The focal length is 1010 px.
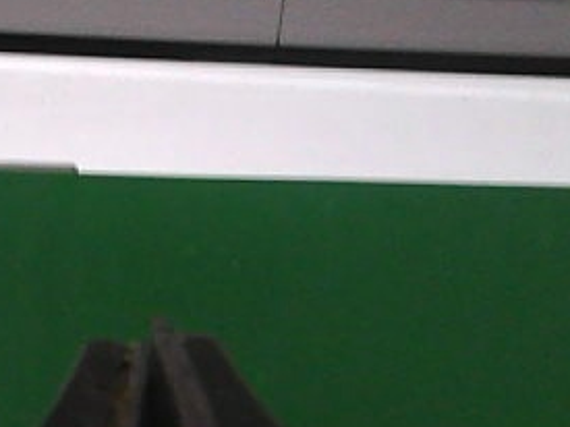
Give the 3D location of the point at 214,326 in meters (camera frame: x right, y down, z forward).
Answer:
(-0.024, 0.038, 0.346)

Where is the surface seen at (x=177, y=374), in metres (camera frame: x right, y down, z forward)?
(-0.011, 0.017, 0.108)

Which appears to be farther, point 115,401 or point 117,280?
point 117,280

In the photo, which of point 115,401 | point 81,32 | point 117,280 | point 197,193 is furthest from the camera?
point 81,32

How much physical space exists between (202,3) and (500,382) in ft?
0.988

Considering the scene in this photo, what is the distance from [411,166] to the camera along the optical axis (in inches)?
21.16

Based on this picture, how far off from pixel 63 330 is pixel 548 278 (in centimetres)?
17.5

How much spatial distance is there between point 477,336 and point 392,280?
1.36 inches

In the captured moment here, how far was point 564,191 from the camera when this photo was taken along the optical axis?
42.3 centimetres

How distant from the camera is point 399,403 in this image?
332 mm

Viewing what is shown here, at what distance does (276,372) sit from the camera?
334mm

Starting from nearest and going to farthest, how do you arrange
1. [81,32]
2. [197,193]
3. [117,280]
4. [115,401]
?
[115,401] < [117,280] < [197,193] < [81,32]

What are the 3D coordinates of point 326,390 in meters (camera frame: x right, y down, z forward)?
(0.013, 0.056, 0.332)

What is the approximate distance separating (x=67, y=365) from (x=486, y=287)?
0.152m

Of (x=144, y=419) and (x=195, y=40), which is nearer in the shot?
(x=144, y=419)

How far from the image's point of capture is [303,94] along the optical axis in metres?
0.573

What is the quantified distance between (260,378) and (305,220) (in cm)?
7.9

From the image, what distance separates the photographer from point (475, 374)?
34.6 cm

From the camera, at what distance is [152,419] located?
0.116 metres

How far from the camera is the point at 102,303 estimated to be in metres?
0.345

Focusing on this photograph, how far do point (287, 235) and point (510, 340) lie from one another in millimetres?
85

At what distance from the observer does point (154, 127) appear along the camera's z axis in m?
0.534
